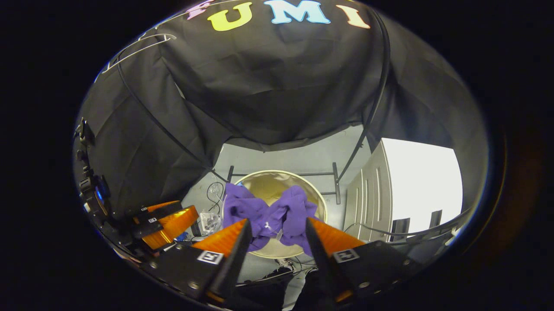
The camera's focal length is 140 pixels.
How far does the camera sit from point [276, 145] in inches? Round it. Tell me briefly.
About 43 inches from the camera.

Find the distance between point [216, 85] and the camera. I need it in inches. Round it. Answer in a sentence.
I'd estimate 30 inches.

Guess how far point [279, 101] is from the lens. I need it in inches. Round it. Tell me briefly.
Estimated at 32 inches.

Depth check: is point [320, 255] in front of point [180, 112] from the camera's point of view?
Yes

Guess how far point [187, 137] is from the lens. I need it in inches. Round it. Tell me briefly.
Roughly 35 inches from the viewpoint.

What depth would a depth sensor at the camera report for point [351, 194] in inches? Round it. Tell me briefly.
26 inches, roughly.

